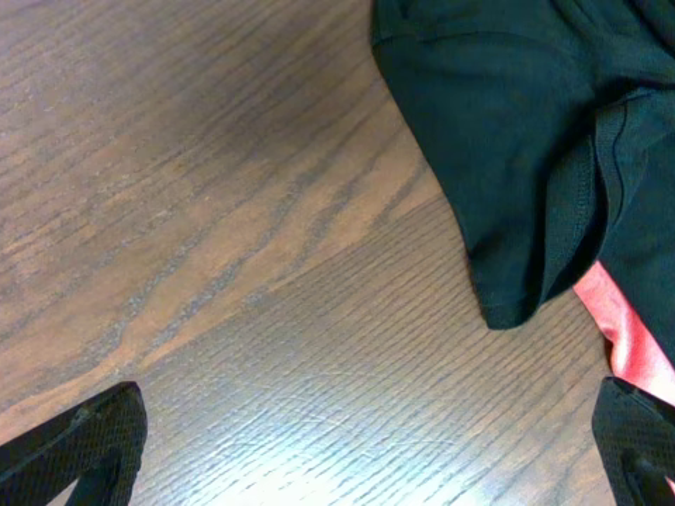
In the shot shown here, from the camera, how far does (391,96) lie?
25.4 centimetres

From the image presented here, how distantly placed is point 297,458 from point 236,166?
0.157m

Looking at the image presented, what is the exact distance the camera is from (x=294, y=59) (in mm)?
253

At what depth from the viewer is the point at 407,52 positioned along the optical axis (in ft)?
0.820

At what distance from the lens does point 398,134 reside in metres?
0.252

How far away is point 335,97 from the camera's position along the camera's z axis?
0.252 meters

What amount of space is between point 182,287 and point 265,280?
4.3 centimetres

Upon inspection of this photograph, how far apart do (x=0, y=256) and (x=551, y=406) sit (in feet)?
0.985

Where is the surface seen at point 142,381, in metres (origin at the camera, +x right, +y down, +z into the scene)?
(-0.099, 0.065, 0.238)

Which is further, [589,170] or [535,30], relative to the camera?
[535,30]

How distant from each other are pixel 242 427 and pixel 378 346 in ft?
0.268

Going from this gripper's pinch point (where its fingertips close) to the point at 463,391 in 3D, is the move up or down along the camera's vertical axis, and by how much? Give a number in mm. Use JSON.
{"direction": "down", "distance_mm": 40}

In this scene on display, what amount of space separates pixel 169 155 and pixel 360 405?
0.547 feet

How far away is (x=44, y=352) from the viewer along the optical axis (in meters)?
0.238

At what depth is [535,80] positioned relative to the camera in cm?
24.8

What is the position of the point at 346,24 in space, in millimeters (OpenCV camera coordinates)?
(6, -129, 256)

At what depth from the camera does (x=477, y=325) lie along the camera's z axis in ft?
0.805

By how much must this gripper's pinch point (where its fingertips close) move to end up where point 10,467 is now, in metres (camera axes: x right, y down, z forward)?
(-0.050, -0.005, -0.030)

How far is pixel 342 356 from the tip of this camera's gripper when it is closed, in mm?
148

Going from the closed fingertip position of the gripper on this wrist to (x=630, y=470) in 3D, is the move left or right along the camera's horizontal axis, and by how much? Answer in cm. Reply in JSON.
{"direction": "right", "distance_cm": 4.9}

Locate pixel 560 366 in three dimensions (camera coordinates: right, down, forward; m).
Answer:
(0.124, 0.063, 0.245)

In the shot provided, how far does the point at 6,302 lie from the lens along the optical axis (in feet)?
0.784

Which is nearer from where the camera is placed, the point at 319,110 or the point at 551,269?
the point at 551,269

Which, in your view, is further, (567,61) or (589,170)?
(567,61)

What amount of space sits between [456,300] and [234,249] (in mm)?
122
